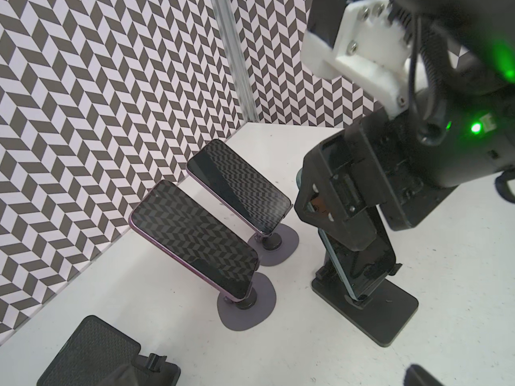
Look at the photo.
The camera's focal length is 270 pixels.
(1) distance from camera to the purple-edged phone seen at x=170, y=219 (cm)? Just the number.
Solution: 28.7
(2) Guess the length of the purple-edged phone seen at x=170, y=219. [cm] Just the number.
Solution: 14.8
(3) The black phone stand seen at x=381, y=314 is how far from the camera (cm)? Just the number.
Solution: 31.3
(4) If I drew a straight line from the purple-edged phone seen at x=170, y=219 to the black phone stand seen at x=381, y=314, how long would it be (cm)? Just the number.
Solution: 25.8
